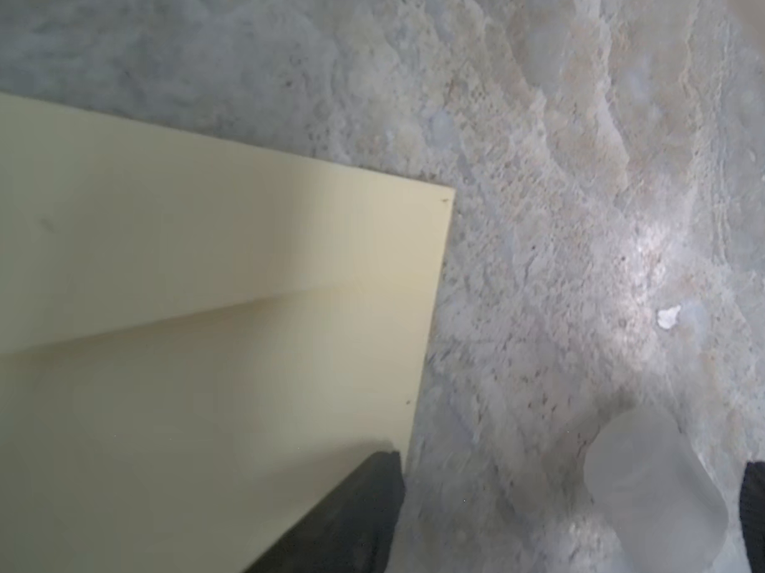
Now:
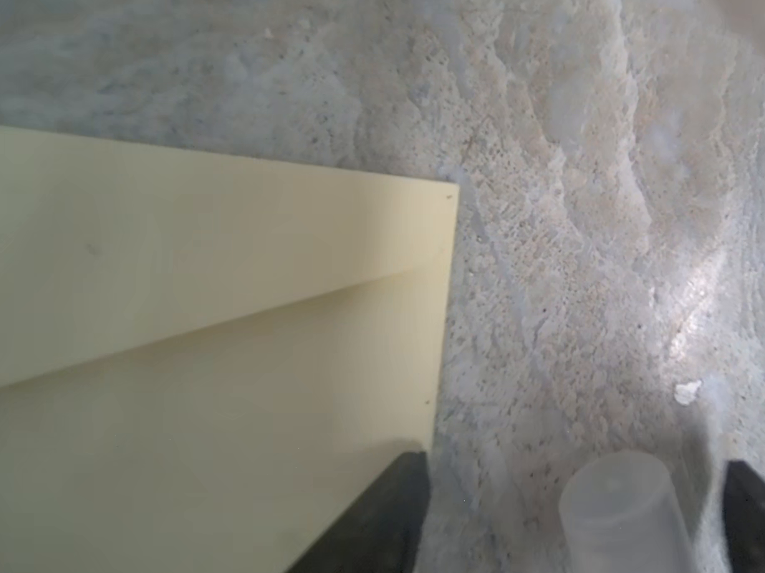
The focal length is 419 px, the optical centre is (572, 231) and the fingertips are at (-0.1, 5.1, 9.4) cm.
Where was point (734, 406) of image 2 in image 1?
[711, 326]
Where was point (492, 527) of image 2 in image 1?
[494, 458]
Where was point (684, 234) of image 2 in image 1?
[659, 171]
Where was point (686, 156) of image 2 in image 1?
[658, 98]
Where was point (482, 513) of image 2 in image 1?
[483, 446]
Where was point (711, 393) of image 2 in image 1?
[690, 316]
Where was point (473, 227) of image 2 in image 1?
[459, 169]
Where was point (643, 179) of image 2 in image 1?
[619, 120]
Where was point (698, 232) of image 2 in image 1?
[672, 168]
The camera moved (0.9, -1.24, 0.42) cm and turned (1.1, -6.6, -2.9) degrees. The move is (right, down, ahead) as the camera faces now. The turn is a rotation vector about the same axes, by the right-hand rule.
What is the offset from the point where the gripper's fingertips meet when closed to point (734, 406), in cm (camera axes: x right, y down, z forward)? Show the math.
In image 1: (711, 326)
Lens distortion: small, but non-square pixels can throw off triangulation
Estimated depth ≈ 10.9 cm
Right of the camera ≈ 4.2 cm
Down from the camera ≈ 4.3 cm
Offset = (right, down, depth) - fingertips = (4.2, 4.3, 10.9) - (-0.1, 5.1, 9.4) = (4.3, -0.8, 1.5) cm
Is that point where the fingertips would close? no
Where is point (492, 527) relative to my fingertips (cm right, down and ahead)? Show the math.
In image 1: (494, 458)
Lens distortion: small
Corrected for the turn = (494, 458) rotated by (-1.1, 6.6, 2.9) degrees = (531, 462)
Parallax in y = 462 - 527 = -65 px
Pixels from centre = 462 - 231 = 231 px
Depth = (focal length * move down - pixels from centre * move ahead) / parallax = (419 * (-1.24) - 231 * 0.42) / (-65) = (-519.56 - 97.02) / (-65) = -616.58 / (-65) = 9.5 cm
Right of the camera ≈ -1.8 cm
Down from the camera ≈ 6.2 cm
Offset = (right, down, depth) - fingertips = (-1.8, 6.2, 9.5) - (-0.1, 5.1, 9.4) = (-1.7, 1.1, 0.1) cm
Is that point where the fingertips would close? maybe
